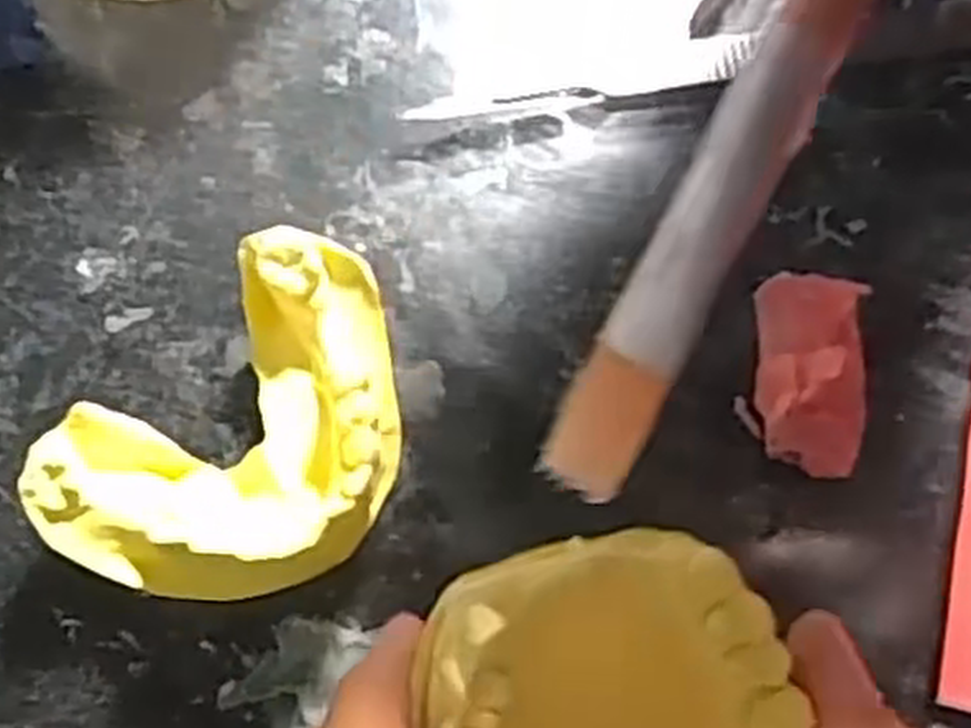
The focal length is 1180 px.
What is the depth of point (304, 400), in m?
0.191
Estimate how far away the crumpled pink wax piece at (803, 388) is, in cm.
21.5
